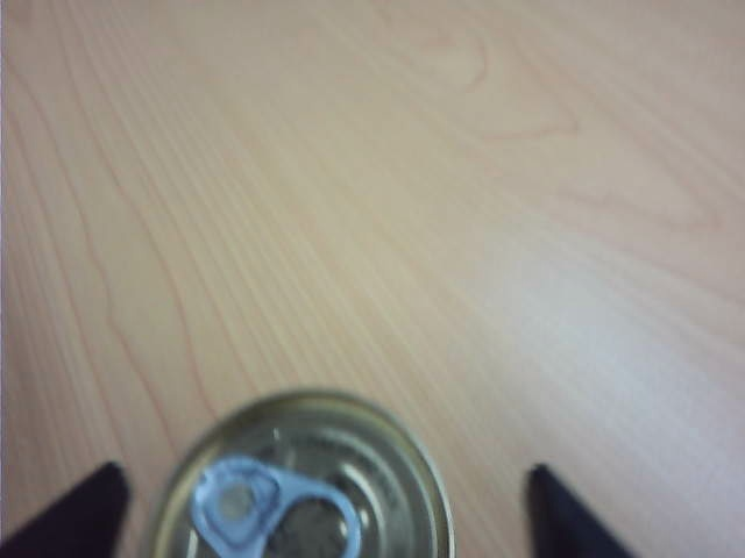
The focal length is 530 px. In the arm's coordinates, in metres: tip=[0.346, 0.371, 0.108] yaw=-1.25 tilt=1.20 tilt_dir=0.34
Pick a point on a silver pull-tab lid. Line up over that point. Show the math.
Silver pull-tab lid: pixel (309, 489)
Spot straight below the gripper: (349, 534)
Offset right in the picture ≈ -0.010 m
Offset up in the picture ≈ 0.010 m
Picture right, in the arm's axes = (cos(yaw), sin(yaw)) = (cos(-1.25), sin(-1.25)) = (0.315, -0.949)
Picture up, in the arm's axes = (-sin(yaw), cos(yaw)) = (0.949, 0.315)
Move = offset right * picture right + offset up * picture up = -0.010 * (0.315, -0.949) + 0.010 * (0.949, 0.315) = (0.006, 0.013) m
Goal = tip + move = (0.346, 0.371) + (0.006, 0.013) = (0.352, 0.384) m
Distance to move = sqrt(0.006^2 + 0.013^2) = 0.014 m
Lined up to begin with (within 0.02 m)? 0.014 < 0.02, so yes
